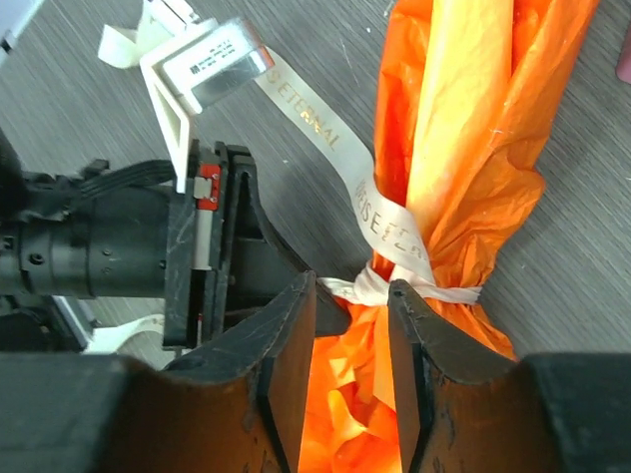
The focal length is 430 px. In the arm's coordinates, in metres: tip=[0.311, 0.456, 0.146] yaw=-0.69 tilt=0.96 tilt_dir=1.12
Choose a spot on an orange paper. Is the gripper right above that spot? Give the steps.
Orange paper: pixel (481, 48)
Going straight down, the gripper lands at: (419, 270)
Error right in the image ≈ 0.043 m
Error up in the image ≈ 0.096 m
Image right, in the arm's axes = (cos(yaw), sin(yaw)) = (cos(-0.69), sin(-0.69)) = (0.771, -0.637)
Image up, in the arm's axes = (-sin(yaw), cos(yaw)) = (0.637, 0.771)
Move = error right × image right + error up × image up = 0.043 × (0.771, -0.637) + 0.096 × (0.637, 0.771) = (0.094, 0.047) m
New position = tip + move = (0.311, 0.456) + (0.094, 0.047) = (0.405, 0.503) m
Distance to move = √(0.094² + 0.047²) = 0.105 m
Lined up (within 0.02 m)? 0.105 ≥ 0.02, so no
